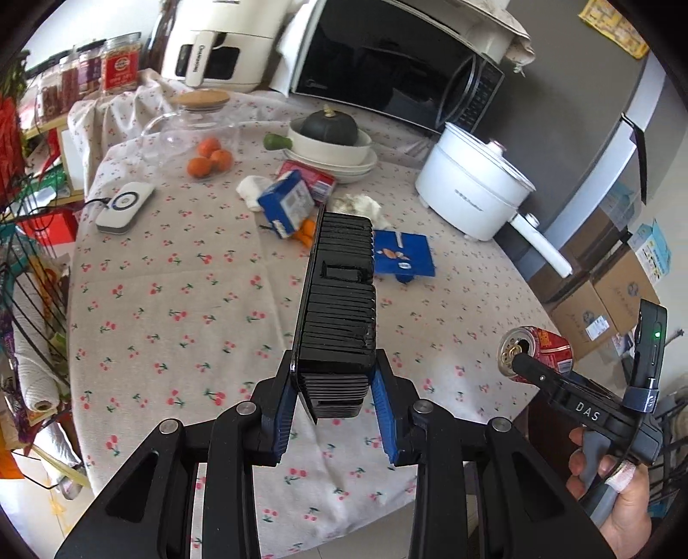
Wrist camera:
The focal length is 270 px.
- the spot at pixel (288, 478) z-depth: 0.164 meters.
- the spot at pixel (248, 404) depth: 0.077 meters.
- the spot at pixel (435, 150)-the spot at pixel (313, 356) closer to camera: The spot at pixel (313, 356).
- distance camera to the spot at pixel (127, 170): 0.291 meters.
- depth reading for the spot at pixel (291, 380): 0.100 meters.
- the spot at pixel (377, 64) z-depth: 0.362 meters.
- the spot at pixel (291, 380) distance from the spot at pixel (127, 170): 0.433 meters.
